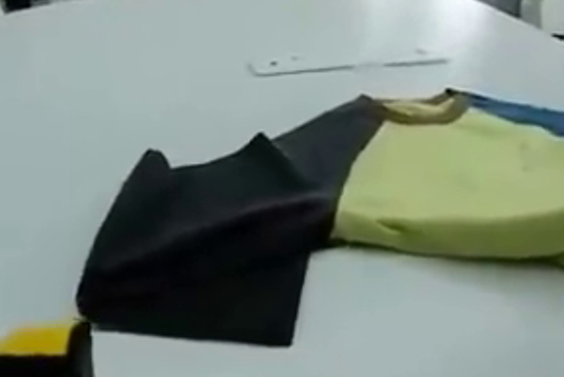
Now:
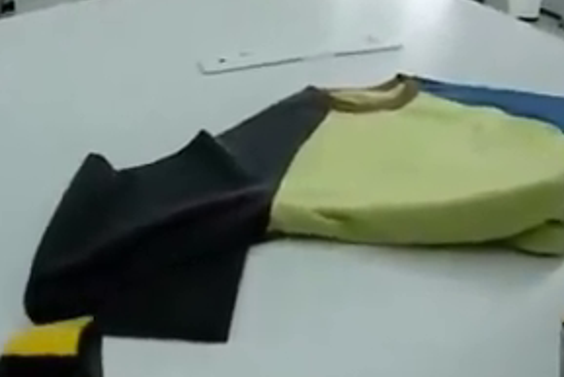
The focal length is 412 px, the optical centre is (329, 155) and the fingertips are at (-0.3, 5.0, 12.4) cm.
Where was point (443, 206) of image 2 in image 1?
[497, 222]
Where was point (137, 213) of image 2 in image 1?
[199, 214]
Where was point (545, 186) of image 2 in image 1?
out of view
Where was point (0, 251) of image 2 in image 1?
[44, 245]
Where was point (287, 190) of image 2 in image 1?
[349, 198]
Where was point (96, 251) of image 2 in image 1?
[157, 249]
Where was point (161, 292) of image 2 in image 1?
[222, 293]
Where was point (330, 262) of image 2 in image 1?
[389, 272]
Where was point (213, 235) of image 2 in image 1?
[277, 239]
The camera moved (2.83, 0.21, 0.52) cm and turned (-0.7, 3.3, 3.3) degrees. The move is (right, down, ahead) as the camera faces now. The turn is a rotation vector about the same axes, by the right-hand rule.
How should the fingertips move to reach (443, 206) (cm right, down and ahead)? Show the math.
In image 1: (497, 222)
Lens distortion: too large to triangulate
Depth by eye ≈ 26.2 cm
Right of the camera ≈ 7.5 cm
Down from the camera ≈ 3.3 cm
Offset = (right, down, depth) - fingertips = (7.5, 3.3, 26.2) - (-0.3, 5.0, 12.4) = (7.8, -1.7, 13.8) cm
Between the fingers? no
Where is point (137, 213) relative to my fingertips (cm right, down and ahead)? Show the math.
In image 1: (199, 214)
Lens distortion: too large to triangulate
Depth by eye ≈ 26.0 cm
Right of the camera ≈ -13.2 cm
Down from the camera ≈ 4.0 cm
Offset = (right, down, depth) - fingertips = (-13.2, 4.0, 26.0) - (-0.3, 5.0, 12.4) = (-12.9, -1.0, 13.6) cm
Between the fingers? no
